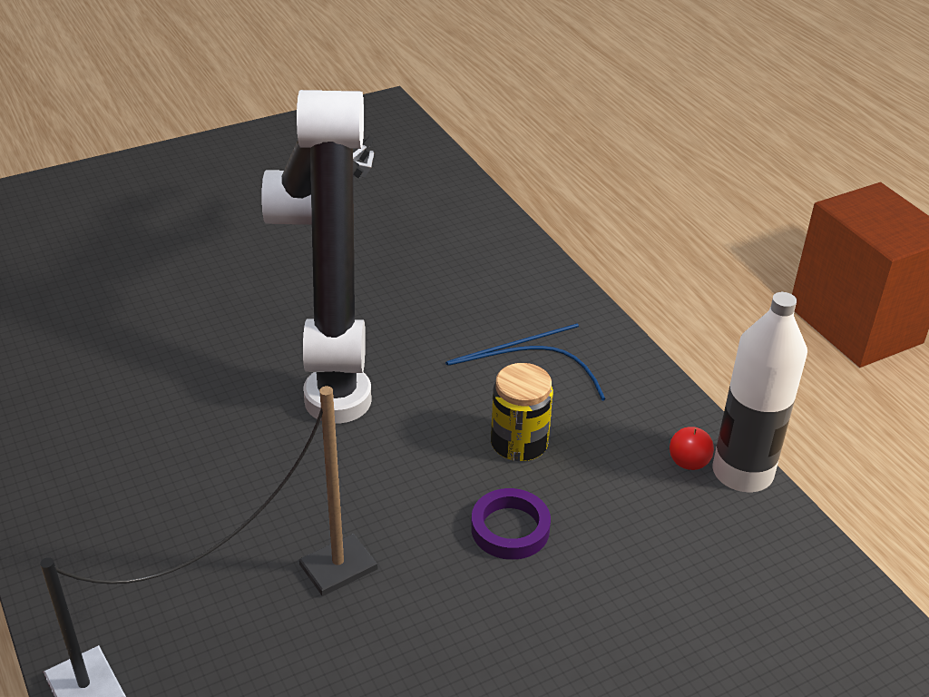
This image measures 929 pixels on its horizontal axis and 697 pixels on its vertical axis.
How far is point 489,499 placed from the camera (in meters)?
1.669

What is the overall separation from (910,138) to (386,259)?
8.030 ft

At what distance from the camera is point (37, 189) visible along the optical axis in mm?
2271

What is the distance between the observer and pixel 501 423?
172.0 cm

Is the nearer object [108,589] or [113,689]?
[113,689]

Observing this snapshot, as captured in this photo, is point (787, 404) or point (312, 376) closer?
point (787, 404)

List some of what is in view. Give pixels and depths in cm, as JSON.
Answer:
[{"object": "jar", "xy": [521, 412], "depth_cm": 168.9}]

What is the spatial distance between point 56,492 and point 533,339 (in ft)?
2.499

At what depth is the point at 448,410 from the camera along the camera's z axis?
1.837 meters

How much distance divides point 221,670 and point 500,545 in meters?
0.387

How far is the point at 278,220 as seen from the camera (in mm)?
1744

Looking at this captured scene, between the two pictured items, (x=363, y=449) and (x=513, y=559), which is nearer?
(x=513, y=559)

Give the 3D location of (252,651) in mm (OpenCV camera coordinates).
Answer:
(-260, 372, 1501)

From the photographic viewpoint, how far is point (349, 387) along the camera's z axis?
1800 millimetres

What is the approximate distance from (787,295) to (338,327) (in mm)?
618

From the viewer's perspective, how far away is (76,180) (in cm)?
229.7

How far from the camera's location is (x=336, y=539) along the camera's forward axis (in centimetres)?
155.5

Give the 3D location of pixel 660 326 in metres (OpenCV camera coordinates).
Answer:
(0.510, -0.058, 3.171)
